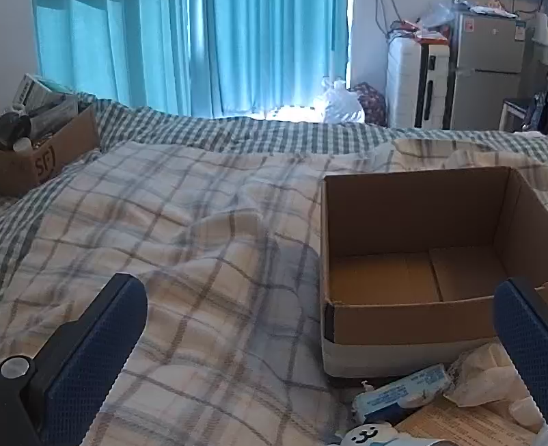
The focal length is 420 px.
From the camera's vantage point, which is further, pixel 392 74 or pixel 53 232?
pixel 392 74

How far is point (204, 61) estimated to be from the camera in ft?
7.948

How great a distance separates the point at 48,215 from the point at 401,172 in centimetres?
41.8

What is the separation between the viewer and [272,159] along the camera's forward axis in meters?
0.673

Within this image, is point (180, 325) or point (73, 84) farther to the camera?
point (73, 84)

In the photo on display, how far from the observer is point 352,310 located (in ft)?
0.947

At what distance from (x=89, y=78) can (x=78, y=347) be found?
1.382 meters

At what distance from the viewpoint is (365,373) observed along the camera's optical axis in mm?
328

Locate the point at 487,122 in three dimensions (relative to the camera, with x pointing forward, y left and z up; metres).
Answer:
(2.043, -1.167, 0.528)

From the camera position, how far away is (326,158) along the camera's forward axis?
66.8cm

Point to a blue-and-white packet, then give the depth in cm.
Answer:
(404, 395), 28.7 cm

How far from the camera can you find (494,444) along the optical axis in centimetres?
24.3

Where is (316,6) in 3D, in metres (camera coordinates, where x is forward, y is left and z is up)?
(2.288, -0.236, 1.297)

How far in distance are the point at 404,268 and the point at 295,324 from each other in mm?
154

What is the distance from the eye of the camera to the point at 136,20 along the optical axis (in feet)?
5.009

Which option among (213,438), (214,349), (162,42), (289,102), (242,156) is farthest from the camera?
(289,102)

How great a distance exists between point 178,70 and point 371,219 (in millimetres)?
1874

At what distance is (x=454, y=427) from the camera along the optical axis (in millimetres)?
271
